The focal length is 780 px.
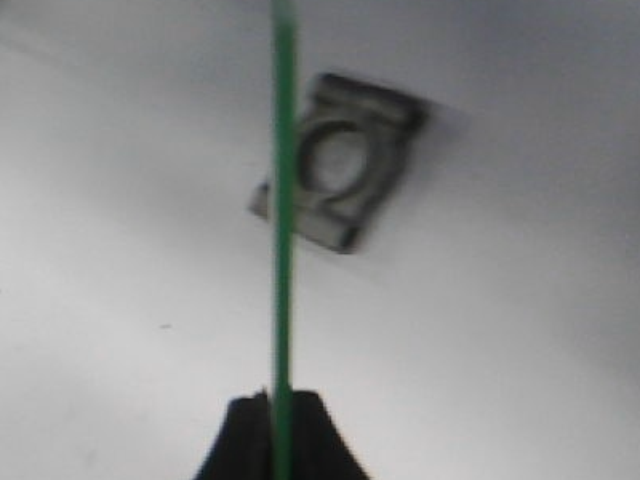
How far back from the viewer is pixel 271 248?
0.245m

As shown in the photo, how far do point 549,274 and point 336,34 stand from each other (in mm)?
97

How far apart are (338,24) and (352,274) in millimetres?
78

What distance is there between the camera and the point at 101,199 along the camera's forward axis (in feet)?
0.920

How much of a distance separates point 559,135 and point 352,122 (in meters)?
0.059

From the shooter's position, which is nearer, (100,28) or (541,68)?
(541,68)

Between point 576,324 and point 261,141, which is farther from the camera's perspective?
point 261,141

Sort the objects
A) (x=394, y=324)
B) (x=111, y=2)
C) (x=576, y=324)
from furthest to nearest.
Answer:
(x=111, y=2), (x=394, y=324), (x=576, y=324)

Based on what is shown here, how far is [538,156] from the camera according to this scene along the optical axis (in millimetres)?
212

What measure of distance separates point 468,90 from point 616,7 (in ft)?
0.137

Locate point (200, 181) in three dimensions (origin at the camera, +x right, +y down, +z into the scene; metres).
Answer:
(-0.040, -0.020, 0.261)

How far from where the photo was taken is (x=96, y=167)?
28.4cm

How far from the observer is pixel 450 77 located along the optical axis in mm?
226

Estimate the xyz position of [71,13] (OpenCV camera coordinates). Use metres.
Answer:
(-0.097, -0.089, 0.303)

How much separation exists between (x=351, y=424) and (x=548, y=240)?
75mm

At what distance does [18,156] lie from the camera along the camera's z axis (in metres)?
0.304

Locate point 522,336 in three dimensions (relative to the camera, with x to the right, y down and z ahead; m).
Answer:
(0.052, 0.025, 0.208)

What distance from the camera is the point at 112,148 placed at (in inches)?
11.08

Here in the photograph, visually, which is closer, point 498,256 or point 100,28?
point 498,256

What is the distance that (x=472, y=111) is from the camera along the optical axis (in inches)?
8.73

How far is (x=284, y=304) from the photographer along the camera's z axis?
0.131 metres

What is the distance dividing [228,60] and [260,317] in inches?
3.47

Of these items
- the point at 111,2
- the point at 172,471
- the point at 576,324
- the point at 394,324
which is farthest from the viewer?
the point at 111,2
